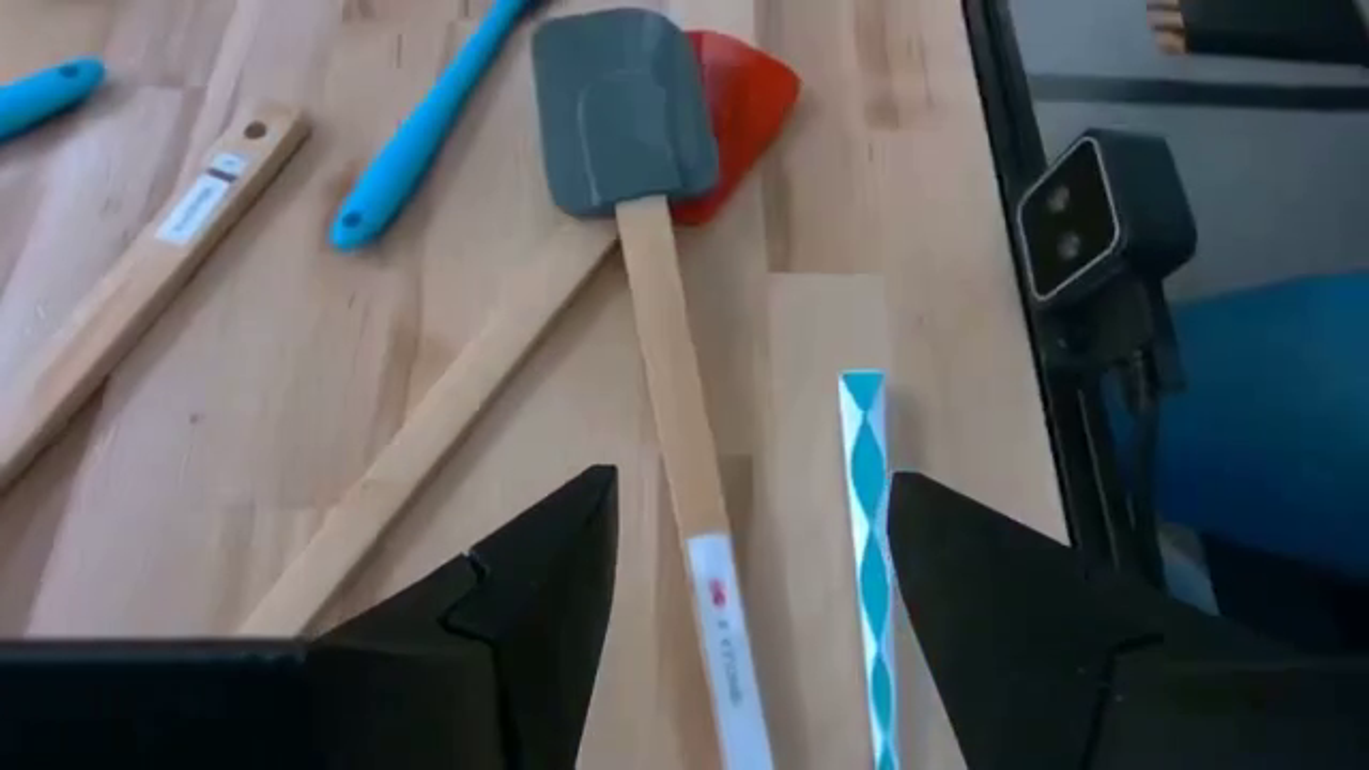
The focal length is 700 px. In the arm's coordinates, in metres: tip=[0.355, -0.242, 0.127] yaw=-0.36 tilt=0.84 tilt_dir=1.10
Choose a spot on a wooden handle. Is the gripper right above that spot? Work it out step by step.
Wooden handle: pixel (58, 377)
Spot straight below the gripper: (683, 628)
Gap right in the image ≈ -0.203 m
Gap up in the image ≈ 0.074 m
Image right, in the arm's axes = (cos(yaw), sin(yaw)) = (cos(-0.36), sin(-0.36)) = (0.936, -0.352)
Image up, in the arm's axes = (-sin(yaw), cos(yaw)) = (0.352, 0.936)
Move = gap right × image right + gap up × image up = -0.203 × (0.936, -0.352) + 0.074 × (0.352, 0.936) = (-0.164, 0.141) m
New position = tip + move = (0.355, -0.242) + (-0.164, 0.141) = (0.191, -0.101) m
Length of the move = √((-0.164)² + 0.141²) = 0.216 m
Lined up (within 0.02 m)? 0.216 ≥ 0.02, so no
